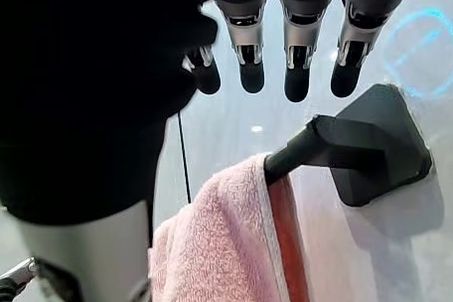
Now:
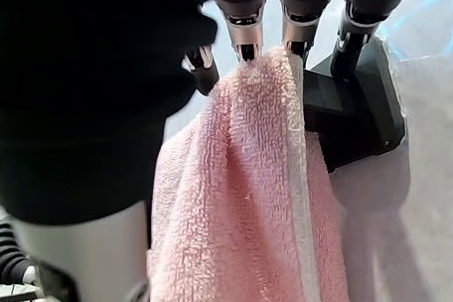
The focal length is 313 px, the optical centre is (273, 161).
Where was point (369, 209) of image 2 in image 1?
[408, 234]
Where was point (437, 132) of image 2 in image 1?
out of view
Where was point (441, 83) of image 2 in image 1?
out of view
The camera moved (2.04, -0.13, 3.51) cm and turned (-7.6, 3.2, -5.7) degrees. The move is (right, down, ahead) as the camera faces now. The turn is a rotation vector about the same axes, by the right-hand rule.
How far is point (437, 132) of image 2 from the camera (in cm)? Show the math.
Match in image 1: out of view, so can't triangulate
Depth by eye ≈ 21.5 cm
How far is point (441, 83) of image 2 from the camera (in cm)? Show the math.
Match in image 1: out of view, so can't triangulate
Depth by eye ≈ 21.7 cm
